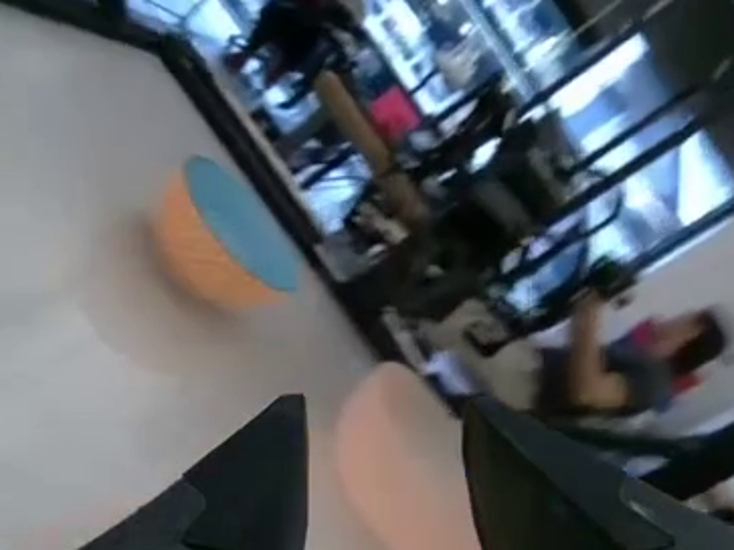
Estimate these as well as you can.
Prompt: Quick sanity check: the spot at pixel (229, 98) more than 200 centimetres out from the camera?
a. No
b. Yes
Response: a

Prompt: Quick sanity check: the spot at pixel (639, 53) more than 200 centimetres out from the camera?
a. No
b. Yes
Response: b

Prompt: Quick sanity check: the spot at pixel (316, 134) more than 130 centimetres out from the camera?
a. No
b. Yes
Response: b

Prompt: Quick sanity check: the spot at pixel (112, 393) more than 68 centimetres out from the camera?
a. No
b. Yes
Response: a

